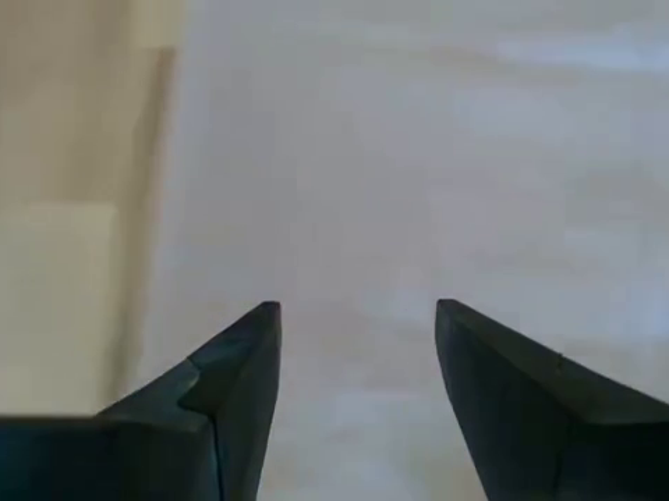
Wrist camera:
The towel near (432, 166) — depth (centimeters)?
Maybe 19.8 cm.

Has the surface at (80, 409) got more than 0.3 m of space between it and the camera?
no

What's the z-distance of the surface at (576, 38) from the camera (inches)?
Maybe 8.5 in.

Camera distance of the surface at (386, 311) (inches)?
7.3 in from the camera.

